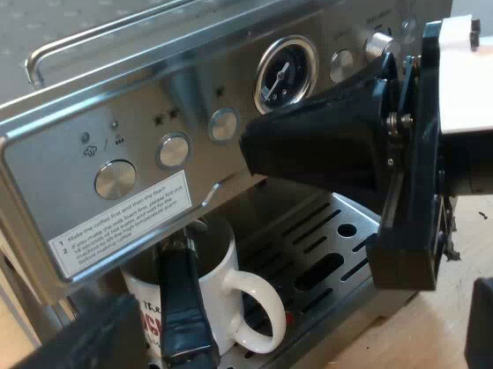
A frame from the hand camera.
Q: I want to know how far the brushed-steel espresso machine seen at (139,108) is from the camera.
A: 225 mm
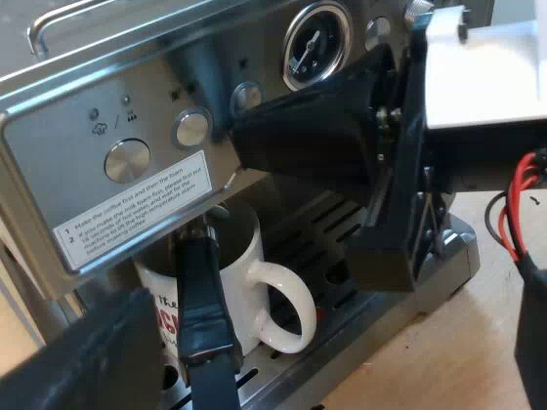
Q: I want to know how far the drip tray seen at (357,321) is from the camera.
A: 435 mm
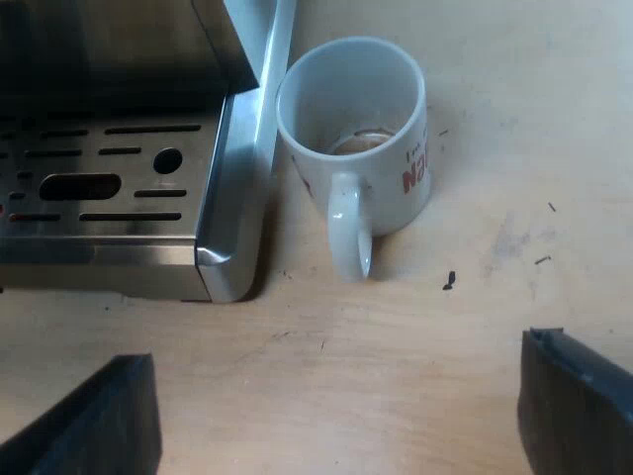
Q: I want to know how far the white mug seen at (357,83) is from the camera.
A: 361 mm
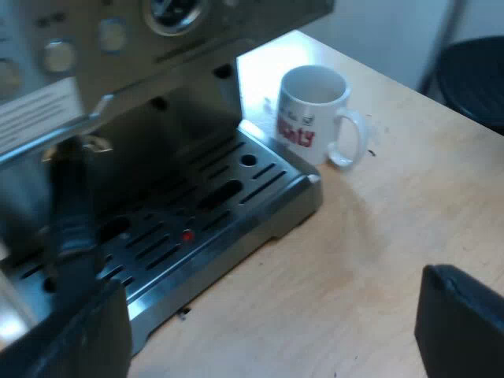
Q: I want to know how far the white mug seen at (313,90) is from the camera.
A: 591 mm
